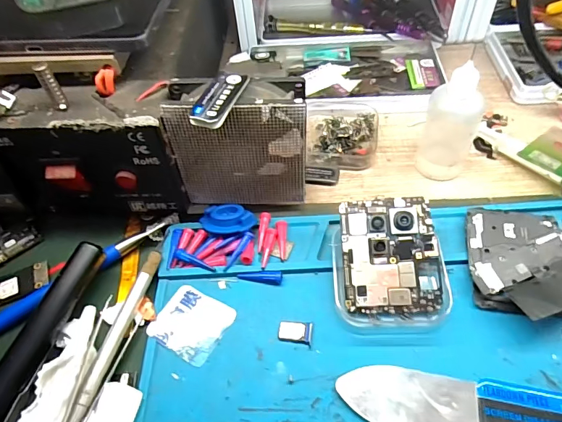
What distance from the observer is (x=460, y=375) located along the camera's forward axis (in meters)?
0.206

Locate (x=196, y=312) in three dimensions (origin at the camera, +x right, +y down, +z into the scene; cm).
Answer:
(-4.9, 5.9, 23.7)

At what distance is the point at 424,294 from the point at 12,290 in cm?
24.8

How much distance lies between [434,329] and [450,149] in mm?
123

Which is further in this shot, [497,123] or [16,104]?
[497,123]

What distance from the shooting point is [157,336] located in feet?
0.748

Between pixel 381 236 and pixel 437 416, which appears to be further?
pixel 381 236

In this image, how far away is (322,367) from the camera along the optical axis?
214mm

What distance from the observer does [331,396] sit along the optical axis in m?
0.204

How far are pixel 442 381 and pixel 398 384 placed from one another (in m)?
0.022

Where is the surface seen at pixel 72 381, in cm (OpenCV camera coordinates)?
(-10.7, 8.7, 20.7)

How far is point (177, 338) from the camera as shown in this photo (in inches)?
8.98

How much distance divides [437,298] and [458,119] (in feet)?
0.371

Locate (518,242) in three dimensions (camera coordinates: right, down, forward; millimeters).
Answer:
(142, 19, 242)

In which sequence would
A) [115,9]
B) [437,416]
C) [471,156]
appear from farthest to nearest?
[471,156] → [115,9] → [437,416]

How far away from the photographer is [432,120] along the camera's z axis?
0.869 feet

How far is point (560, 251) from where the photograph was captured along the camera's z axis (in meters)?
0.233

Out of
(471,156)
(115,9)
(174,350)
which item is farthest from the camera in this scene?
(471,156)

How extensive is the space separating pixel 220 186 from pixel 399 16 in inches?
10.64

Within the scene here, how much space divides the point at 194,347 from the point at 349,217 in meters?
0.115

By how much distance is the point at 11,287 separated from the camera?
251 millimetres

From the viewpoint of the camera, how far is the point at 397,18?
0.396 metres

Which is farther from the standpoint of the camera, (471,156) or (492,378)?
(471,156)
